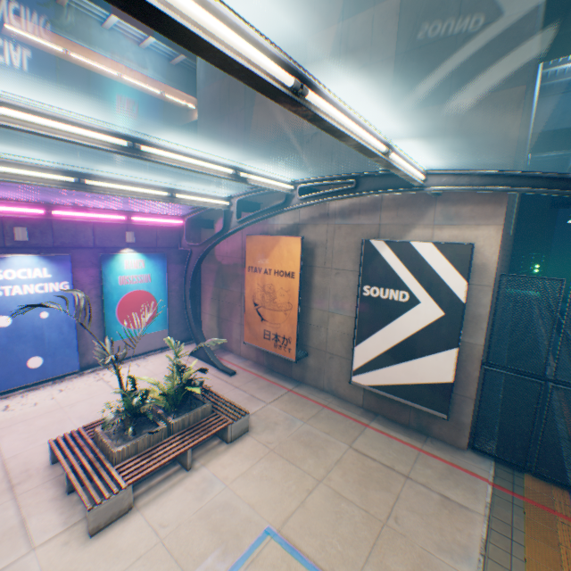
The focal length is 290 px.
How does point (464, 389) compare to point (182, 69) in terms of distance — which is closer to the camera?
point (464, 389)

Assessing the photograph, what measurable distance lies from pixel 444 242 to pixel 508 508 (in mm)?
5937

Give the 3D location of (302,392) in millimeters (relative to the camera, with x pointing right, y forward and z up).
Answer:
(631, 10359, -3869)

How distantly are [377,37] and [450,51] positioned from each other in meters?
2.16

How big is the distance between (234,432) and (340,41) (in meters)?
11.9

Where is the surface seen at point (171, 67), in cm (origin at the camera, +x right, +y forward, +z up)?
(-659, 1655, 1264)

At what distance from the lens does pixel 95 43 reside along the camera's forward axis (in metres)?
13.6

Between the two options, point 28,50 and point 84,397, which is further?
point 28,50

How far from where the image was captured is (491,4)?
6.50 metres

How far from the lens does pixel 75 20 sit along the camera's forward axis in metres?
13.0

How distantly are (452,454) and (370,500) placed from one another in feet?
9.79

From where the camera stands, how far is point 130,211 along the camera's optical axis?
37.8 feet

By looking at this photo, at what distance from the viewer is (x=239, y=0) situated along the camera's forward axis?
36.6ft

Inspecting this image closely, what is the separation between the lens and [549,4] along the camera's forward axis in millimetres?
8898

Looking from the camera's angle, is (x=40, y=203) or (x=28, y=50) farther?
(x=28, y=50)

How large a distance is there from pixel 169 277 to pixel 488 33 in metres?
13.2

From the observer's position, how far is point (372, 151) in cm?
400

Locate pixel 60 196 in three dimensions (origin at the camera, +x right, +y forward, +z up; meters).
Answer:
(-7.66, 9.71, 3.02)

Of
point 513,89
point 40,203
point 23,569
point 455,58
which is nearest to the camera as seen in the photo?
point 23,569

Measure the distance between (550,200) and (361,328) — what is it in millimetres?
58550

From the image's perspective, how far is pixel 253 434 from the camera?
805cm

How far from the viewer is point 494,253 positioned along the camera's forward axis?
692cm

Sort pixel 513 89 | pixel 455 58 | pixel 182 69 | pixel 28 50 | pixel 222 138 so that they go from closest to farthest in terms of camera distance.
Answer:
pixel 513 89, pixel 455 58, pixel 222 138, pixel 182 69, pixel 28 50
